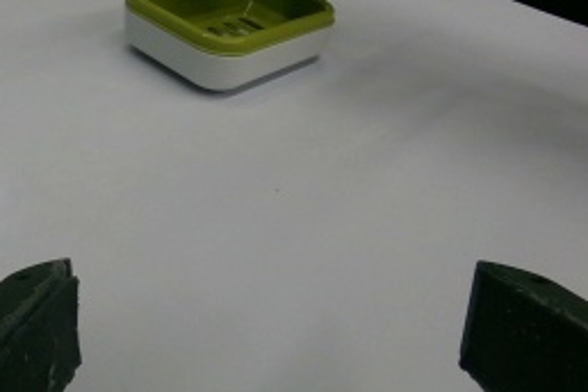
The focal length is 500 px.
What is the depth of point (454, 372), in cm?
19.5
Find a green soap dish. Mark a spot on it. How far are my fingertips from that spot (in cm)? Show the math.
Where the fingertips would meet: pixel (270, 288), depth ≈ 11.4 cm
Green soap dish: pixel (263, 35), depth ≈ 29.6 cm
Forward = object depth − fingertip depth = 29.6 − 11.4 = 18.2 cm
Right of the fingertips ≈ 1.1 cm
Down from the fingertips ≈ -14.0 cm
Total distance = √(forward² + right² + down²) = √(18.2² + 1.1² + (-14.0)²) = 23.0 cm
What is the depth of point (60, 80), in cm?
29.0
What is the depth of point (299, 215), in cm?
24.4
